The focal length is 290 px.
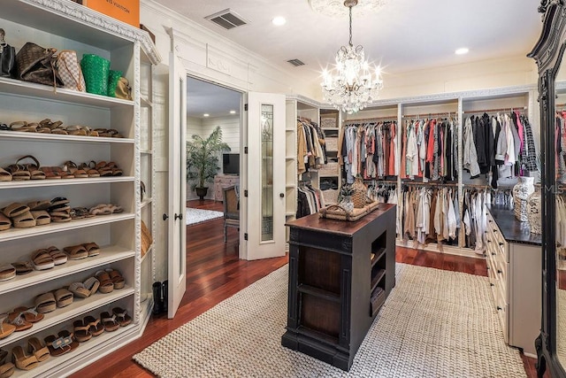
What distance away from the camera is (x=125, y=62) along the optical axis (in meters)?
2.20

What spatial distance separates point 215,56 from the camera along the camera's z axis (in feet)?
11.4

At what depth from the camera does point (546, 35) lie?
4.70ft

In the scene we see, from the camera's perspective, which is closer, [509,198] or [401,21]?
[401,21]

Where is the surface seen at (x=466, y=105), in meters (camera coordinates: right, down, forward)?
(2.78, -1.26, 4.41)

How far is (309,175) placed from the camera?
494 cm

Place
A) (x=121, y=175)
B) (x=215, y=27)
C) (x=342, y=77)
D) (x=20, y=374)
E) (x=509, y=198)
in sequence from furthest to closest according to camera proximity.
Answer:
(x=509, y=198) > (x=215, y=27) > (x=342, y=77) > (x=121, y=175) > (x=20, y=374)

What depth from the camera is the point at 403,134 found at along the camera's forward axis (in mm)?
4504

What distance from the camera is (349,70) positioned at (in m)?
2.70

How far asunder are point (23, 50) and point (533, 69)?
5460 mm

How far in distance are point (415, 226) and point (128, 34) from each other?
4266 millimetres

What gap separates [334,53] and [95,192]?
3326 mm

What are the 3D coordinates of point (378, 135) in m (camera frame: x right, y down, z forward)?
(1.49, -0.85, 4.57)

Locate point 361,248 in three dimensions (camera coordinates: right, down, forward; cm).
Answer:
(53, 40, 199)

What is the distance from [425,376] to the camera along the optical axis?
1816mm

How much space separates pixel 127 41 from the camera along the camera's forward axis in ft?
6.84

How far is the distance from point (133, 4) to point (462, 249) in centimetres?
480

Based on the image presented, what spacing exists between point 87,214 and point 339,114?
4091mm

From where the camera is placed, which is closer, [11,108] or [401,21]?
[11,108]

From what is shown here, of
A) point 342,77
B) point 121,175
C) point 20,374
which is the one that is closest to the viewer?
point 20,374

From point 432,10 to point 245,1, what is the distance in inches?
71.0

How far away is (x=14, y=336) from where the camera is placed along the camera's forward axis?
1595 millimetres
